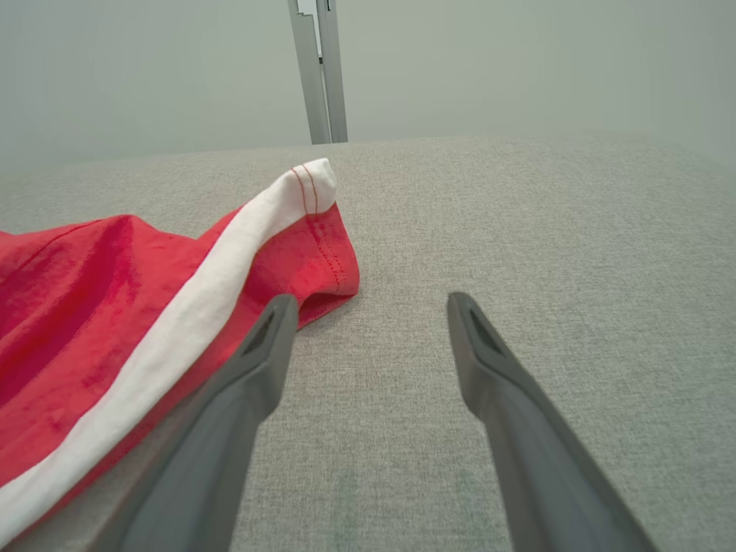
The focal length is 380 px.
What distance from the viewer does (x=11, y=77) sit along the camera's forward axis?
66.3cm

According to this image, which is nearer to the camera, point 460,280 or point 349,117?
point 460,280

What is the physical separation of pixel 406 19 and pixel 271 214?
2.014ft

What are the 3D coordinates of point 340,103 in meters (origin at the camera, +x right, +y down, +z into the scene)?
(-0.052, -0.329, 0.716)

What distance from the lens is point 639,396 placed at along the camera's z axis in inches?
6.85

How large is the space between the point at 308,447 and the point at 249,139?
708 mm

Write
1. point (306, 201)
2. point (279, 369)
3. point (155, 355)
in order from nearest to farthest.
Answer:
point (279, 369), point (155, 355), point (306, 201)

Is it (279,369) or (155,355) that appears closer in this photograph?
(279,369)

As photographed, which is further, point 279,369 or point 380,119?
point 380,119

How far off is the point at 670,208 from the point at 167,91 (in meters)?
0.778

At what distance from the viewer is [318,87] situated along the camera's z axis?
69.1cm

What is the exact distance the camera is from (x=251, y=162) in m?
0.392

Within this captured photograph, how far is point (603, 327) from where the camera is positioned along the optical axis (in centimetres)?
20.2

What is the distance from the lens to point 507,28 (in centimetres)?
63.4

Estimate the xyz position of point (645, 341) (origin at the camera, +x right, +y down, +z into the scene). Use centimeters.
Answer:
(14.2, 3.3, 19.5)

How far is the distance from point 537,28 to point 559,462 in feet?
2.520

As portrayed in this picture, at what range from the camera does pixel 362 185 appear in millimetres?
328

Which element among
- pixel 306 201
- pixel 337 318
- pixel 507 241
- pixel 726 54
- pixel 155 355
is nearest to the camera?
pixel 155 355

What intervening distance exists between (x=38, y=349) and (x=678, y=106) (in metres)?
0.971

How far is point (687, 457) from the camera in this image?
156 millimetres

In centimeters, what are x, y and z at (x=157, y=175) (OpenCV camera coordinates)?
(-21.8, -10.4, 38.2)

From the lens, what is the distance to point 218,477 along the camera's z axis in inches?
2.42

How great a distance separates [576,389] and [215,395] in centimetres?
16.6
